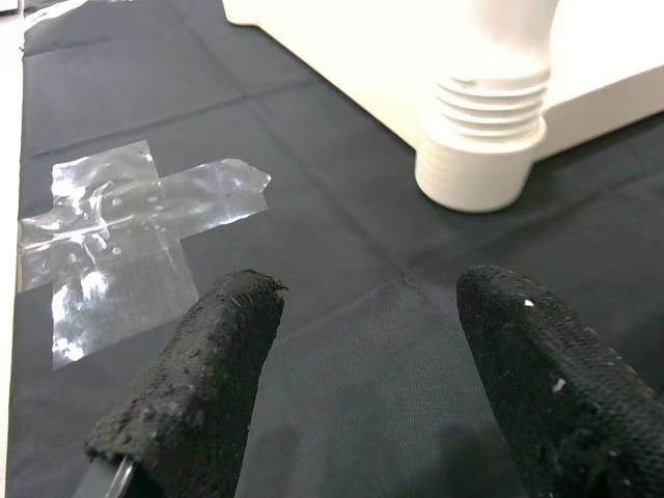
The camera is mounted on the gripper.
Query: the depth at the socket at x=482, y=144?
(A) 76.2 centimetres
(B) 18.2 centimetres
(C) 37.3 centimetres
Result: (B) 18.2 centimetres
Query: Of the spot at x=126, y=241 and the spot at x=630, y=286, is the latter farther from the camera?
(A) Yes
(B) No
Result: (B) No
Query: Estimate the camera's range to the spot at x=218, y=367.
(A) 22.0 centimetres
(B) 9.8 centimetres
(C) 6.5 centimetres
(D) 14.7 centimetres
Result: (C) 6.5 centimetres
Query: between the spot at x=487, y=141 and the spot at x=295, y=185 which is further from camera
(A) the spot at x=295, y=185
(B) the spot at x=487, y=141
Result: (A) the spot at x=295, y=185
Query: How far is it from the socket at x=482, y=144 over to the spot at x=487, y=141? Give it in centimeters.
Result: 0.2 centimetres.
